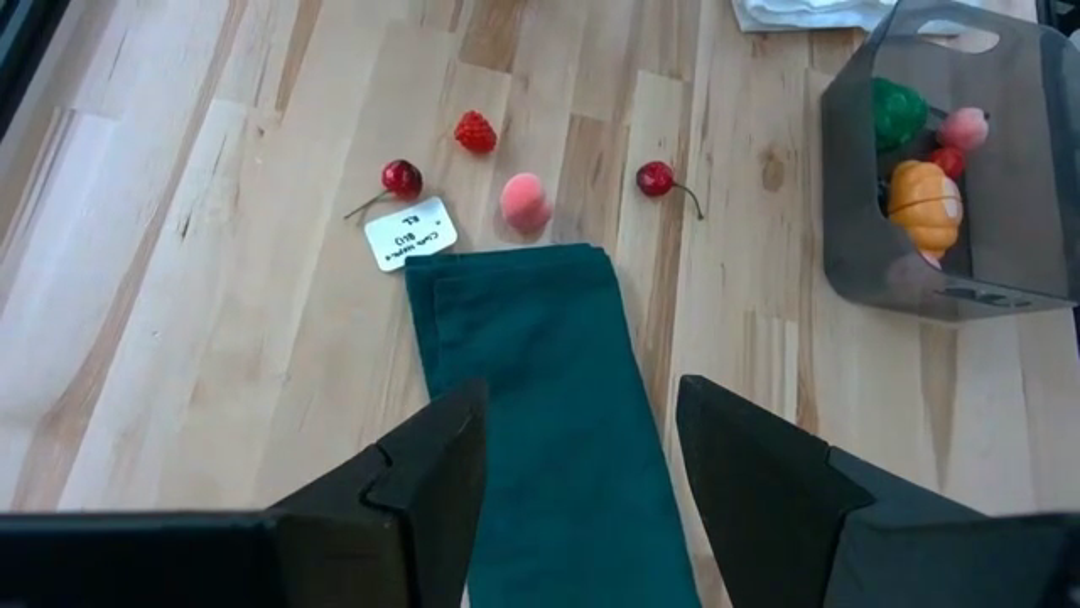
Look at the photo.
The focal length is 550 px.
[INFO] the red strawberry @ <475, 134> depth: 0.344 metres.
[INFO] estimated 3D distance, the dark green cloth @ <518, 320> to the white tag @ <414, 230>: 0.085 metres.
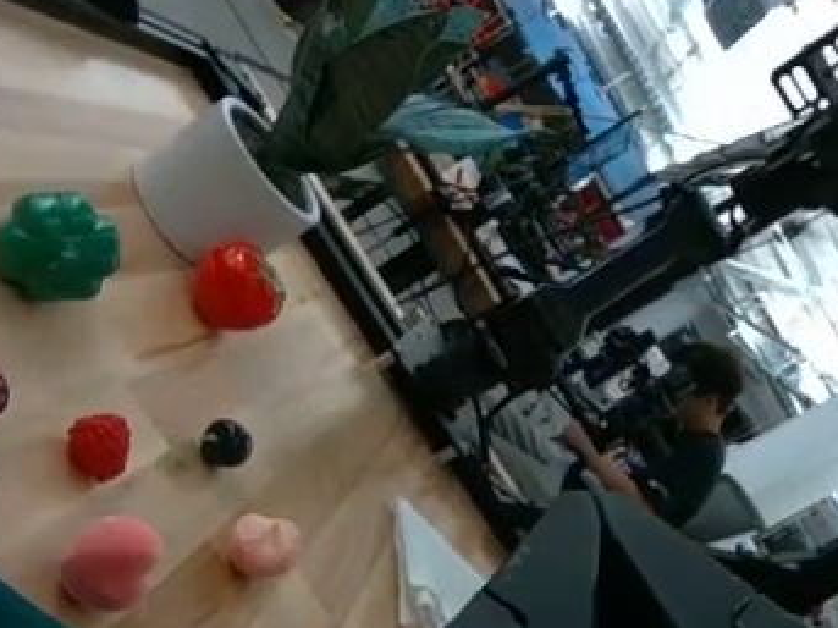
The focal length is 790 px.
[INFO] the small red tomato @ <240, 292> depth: 0.473 metres.
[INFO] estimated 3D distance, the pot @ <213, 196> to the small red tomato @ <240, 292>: 0.066 metres.
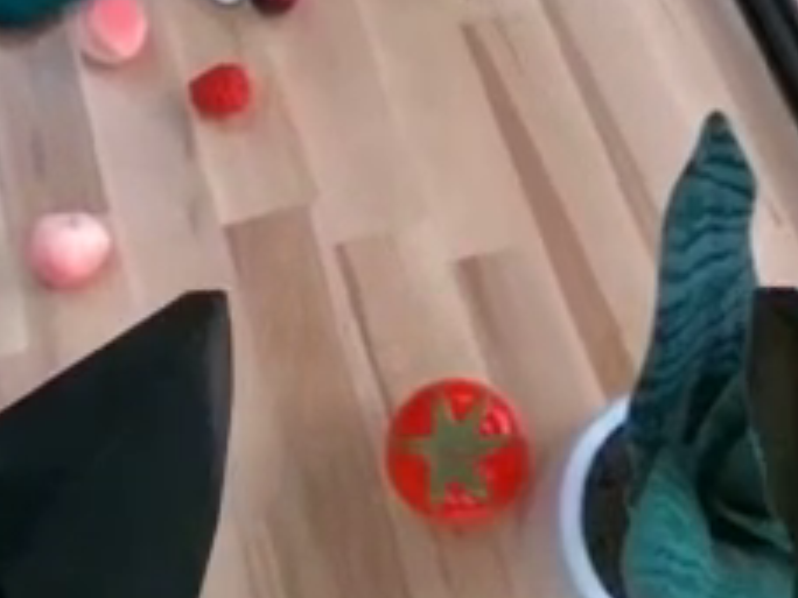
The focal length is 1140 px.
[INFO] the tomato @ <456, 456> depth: 0.421 metres.
